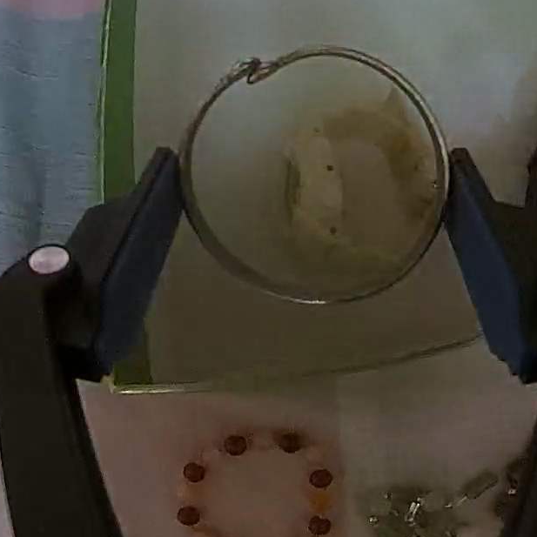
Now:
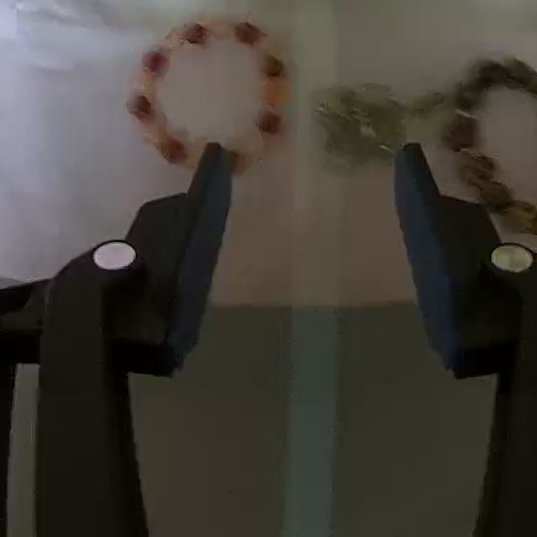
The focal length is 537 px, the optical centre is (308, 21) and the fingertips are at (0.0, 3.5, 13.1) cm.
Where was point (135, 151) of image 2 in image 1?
out of view
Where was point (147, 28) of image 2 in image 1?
[183, 436]
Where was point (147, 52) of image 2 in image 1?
[189, 463]
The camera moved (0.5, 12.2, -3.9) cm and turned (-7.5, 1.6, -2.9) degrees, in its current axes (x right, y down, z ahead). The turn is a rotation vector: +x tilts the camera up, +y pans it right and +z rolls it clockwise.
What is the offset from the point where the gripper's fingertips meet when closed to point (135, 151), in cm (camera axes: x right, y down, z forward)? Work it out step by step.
Same point in image 1: out of view, so can't triangulate
Estimated depth ≈ 17.6 cm
Right of the camera ≈ -6.0 cm
Down from the camera ≈ 4.5 cm
From the fingertips = (right, down, depth) - fingertips = (-6.0, 4.5, 17.6) - (0.0, 3.5, 13.1) = (-6.0, 1.0, 4.5) cm
If I closed now, would that point be between the fingertips? no
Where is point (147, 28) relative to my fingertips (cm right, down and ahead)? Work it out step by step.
Same point in image 1: (183, 436)
Lens distortion: too large to triangulate
Estimated depth ≈ 20.0 cm
Right of the camera ≈ -6.2 cm
Down from the camera ≈ 0.3 cm
From the fingertips = (right, down, depth) - fingertips = (-6.2, 0.3, 20.0) - (0.0, 3.5, 13.1) = (-6.2, -3.2, 6.9) cm
If I closed now, would that point be between the fingertips? no
